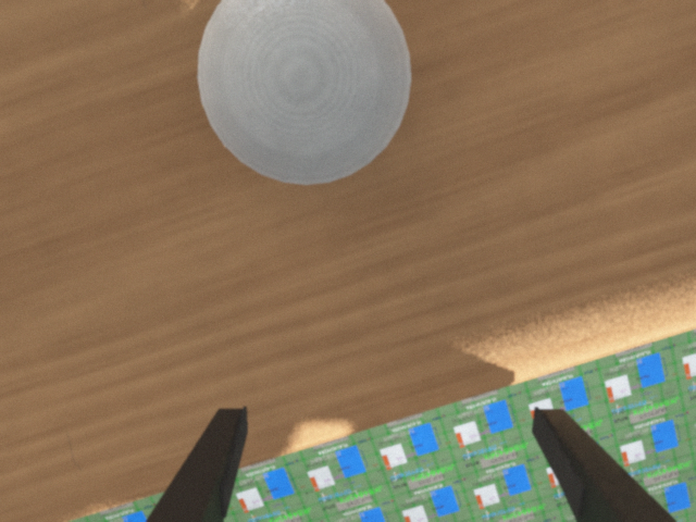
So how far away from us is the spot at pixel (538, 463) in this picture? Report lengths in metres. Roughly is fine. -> 1.18 m.
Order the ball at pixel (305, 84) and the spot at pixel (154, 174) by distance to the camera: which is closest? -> The ball at pixel (305, 84).
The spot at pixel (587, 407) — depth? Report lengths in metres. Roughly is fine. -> 1.15 m.
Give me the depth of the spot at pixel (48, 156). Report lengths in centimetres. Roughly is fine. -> 13 cm.
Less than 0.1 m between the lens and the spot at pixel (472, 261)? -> No.
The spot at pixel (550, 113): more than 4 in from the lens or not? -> Yes.
